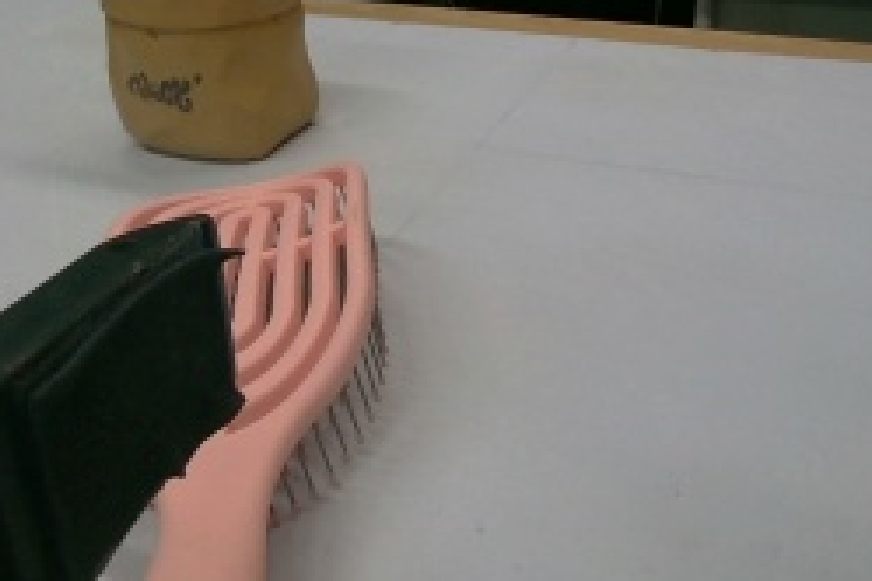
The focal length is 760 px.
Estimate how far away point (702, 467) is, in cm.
18.0
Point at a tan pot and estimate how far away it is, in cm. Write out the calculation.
Pixel: (204, 47)
Opposite edges: (111, 66), (301, 32)
Apparent size = sqrt((301 - 111)**2 + (66 - 32)**2) = 193 px
Physical size ~ 7.7 cm
Depth = focal length * physical size / apparent size = 760 * 7.7 / 193 = 30.3 cm
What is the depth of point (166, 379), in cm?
7.3
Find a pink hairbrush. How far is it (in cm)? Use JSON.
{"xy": [295, 327], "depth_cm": 17.7}
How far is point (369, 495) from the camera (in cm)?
17.5
